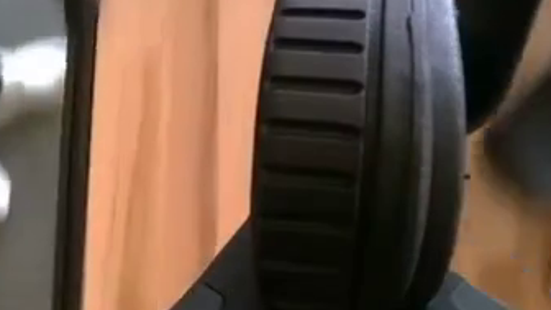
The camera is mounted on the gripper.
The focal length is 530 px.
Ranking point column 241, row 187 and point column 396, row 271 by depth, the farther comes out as point column 241, row 187.
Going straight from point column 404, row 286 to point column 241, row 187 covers 33 centimetres.
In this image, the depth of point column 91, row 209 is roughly 39 centimetres.
